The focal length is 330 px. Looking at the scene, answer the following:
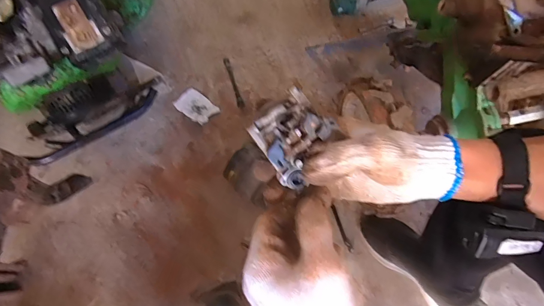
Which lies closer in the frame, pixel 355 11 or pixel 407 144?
pixel 407 144

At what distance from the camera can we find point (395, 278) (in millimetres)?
758

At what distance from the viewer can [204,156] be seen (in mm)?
955

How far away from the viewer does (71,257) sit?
2.703 feet

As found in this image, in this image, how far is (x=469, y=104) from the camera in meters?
0.72

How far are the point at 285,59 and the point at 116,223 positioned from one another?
0.72m

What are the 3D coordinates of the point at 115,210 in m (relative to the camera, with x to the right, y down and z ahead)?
(-0.417, 0.154, 0.885)

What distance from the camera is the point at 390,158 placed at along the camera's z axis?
0.870 ft

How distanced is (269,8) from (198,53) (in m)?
0.34

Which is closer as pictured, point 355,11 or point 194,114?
point 194,114

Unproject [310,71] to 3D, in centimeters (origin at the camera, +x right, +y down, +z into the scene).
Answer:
(12.5, -26.6, 108.9)

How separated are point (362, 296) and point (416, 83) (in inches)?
24.49

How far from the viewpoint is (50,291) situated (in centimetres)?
78.3

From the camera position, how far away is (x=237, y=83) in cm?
108.3

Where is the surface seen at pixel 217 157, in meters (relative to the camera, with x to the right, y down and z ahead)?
(-0.157, 0.013, 0.952)

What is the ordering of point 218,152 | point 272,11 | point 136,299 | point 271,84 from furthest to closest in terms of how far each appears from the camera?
point 272,11 > point 271,84 > point 218,152 > point 136,299

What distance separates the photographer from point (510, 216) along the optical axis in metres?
0.29

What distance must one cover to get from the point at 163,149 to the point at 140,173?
9.4 centimetres

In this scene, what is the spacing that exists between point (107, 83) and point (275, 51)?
0.54 meters

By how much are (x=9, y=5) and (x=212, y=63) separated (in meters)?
0.59

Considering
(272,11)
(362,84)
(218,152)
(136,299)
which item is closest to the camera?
(362,84)

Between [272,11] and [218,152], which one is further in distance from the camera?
[272,11]

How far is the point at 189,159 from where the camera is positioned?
3.133ft
